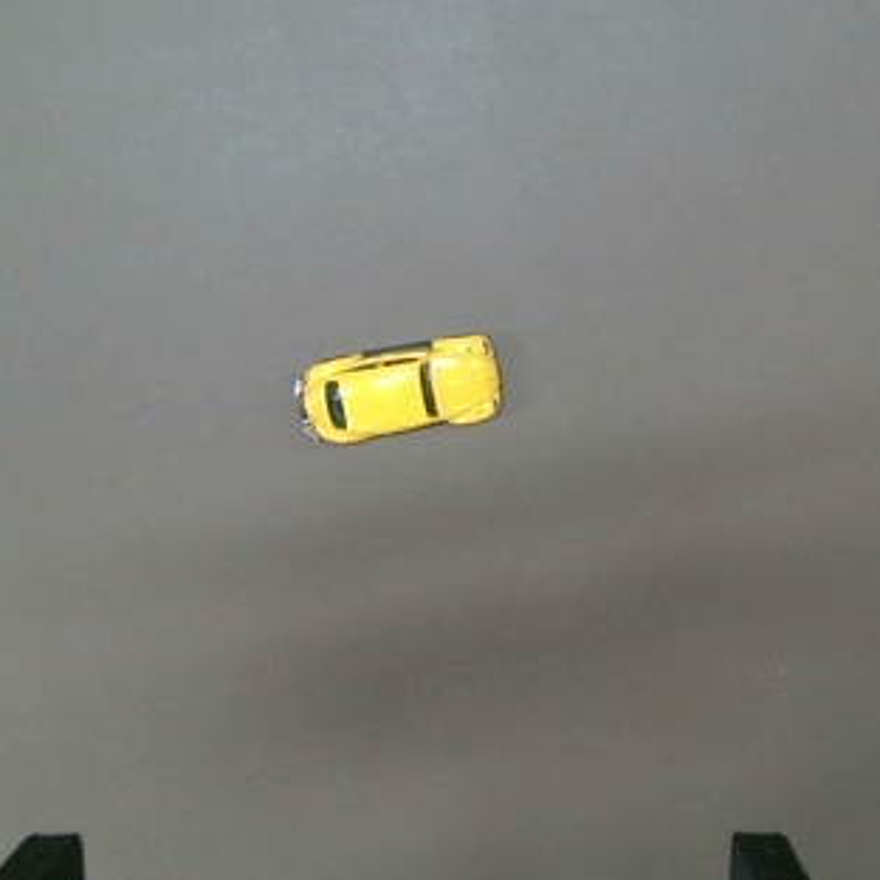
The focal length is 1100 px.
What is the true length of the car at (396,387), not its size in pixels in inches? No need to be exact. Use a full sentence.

The physical length of the car at (396,387) comes to roughly 4 inches.

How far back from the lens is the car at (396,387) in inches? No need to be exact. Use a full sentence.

The estimated depth of the car at (396,387) from the camera is 23 inches.

